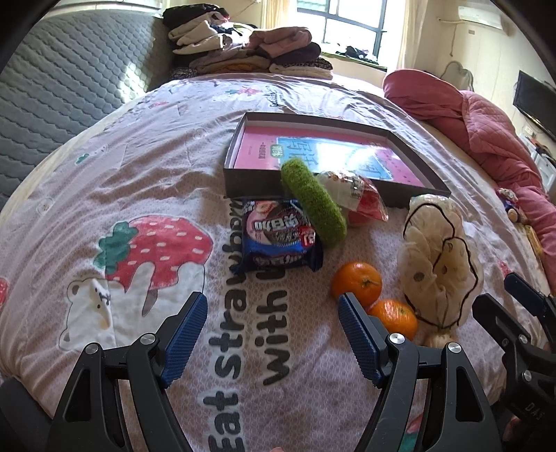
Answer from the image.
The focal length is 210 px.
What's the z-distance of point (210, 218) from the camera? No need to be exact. 20 cm
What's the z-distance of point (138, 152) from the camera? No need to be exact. 29 cm
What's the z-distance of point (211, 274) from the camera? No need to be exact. 16 cm
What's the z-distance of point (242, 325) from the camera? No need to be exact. 14 cm
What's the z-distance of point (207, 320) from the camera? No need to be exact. 13 cm
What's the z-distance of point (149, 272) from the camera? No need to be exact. 15 cm
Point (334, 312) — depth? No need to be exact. 15 cm
